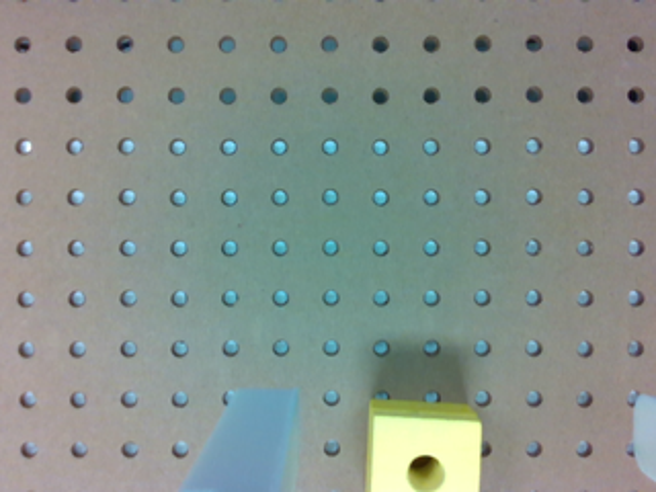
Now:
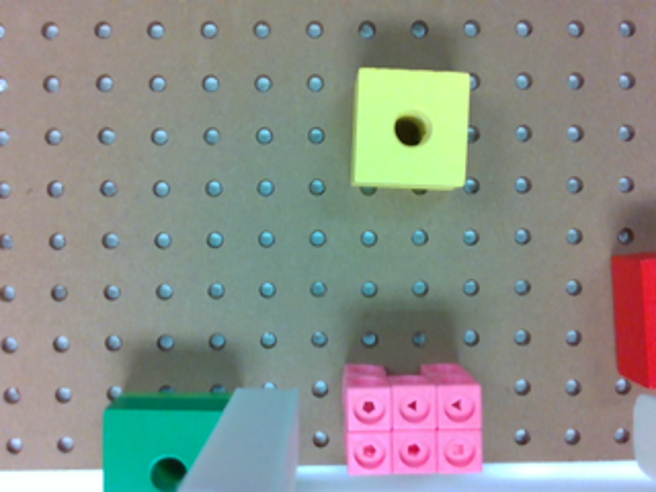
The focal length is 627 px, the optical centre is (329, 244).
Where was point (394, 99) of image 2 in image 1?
[408, 447]
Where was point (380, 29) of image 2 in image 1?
[394, 349]
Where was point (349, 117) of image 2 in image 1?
[364, 432]
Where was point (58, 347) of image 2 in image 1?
out of view
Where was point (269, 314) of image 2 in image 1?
out of view
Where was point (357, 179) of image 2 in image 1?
out of view
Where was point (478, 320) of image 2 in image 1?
out of view
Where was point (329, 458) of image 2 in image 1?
out of view
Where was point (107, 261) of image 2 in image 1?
out of view
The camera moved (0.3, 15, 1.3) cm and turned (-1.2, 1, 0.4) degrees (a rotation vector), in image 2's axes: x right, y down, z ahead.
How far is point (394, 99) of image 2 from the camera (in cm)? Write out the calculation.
In image 1: (408, 447)
Lens distortion: small
Corrected for the turn = (408, 447) rotated by (1.2, -1, -0.4) degrees = (398, 432)
Parallax in y = 432 - 99 = 333 px
Pixels from centre = 432 - 244 = 188 px
Depth = (focal length × move down - pixels from centre × move ahead) / parallax = (627 × 15 - 188 × 1.3) / 333 = (9405 - 244.4) / 333 = 9160.6 / 333 = 27.5 cm
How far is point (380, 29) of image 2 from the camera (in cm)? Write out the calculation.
In image 1: (394, 349)
Lens distortion: small
Corrected for the turn = (394, 349) rotated by (1.2, -1, -0.4) degrees = (383, 335)
Parallax in y = 335 - 29 = 306 px
Pixels from centre = 335 - 244 = 91 px
Depth = (focal length × move down - pixels from centre × move ahead) / parallax = (627 × 15 - 91 × 1.3) / 306 = (9405 - 118.3) / 306 = 9286.7 / 306 = 30.3 cm
